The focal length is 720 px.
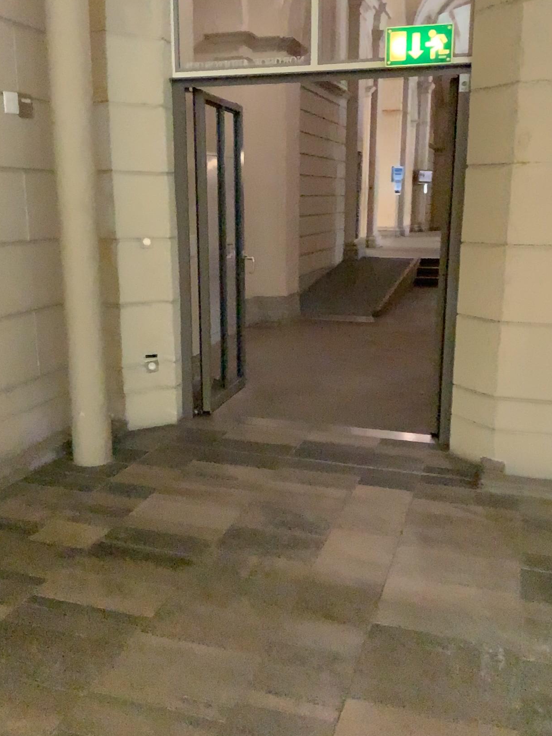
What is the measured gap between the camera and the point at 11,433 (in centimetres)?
408

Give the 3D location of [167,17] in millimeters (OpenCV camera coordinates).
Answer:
(-651, -2102, 4282)

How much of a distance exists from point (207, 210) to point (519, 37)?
2.14m

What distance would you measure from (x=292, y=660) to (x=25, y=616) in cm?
98

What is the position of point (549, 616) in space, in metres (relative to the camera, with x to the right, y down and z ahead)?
(0.98, 0.89, 2.59)

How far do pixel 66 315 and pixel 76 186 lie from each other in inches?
32.0

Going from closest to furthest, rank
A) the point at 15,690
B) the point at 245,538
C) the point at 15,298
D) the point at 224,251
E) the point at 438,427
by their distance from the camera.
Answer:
the point at 15,690
the point at 245,538
the point at 15,298
the point at 438,427
the point at 224,251

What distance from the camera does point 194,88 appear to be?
4464 millimetres

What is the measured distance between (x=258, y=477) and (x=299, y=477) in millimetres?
219

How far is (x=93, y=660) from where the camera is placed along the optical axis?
7.74ft

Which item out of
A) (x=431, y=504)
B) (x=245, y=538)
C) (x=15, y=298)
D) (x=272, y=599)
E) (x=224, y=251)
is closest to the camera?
(x=272, y=599)

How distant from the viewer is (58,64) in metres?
3.62

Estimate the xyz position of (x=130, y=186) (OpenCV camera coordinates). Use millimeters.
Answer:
(-883, -1098, 4347)

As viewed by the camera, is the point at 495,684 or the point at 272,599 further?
the point at 272,599

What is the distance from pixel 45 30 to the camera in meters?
4.05

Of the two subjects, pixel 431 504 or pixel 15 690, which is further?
pixel 431 504

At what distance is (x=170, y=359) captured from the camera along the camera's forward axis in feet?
15.0

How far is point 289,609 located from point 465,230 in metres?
2.31

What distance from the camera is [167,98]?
4312 millimetres

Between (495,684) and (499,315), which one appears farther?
(499,315)

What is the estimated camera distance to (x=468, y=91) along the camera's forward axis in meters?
3.80

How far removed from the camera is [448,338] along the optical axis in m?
4.28

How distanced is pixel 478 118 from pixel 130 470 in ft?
8.69
